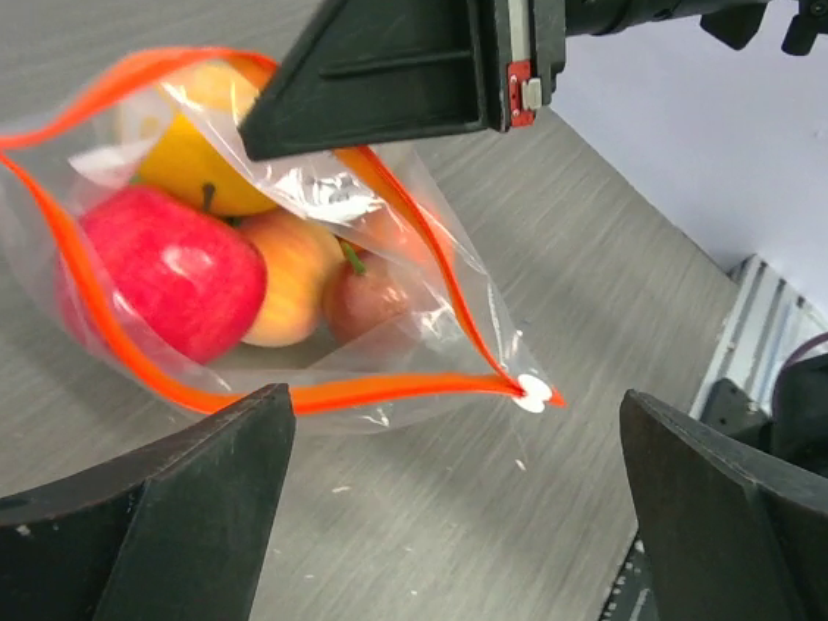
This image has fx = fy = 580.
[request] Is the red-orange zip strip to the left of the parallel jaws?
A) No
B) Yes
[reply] B
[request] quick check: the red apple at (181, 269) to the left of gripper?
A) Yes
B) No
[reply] A
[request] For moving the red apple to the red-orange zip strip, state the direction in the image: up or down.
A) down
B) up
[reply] B
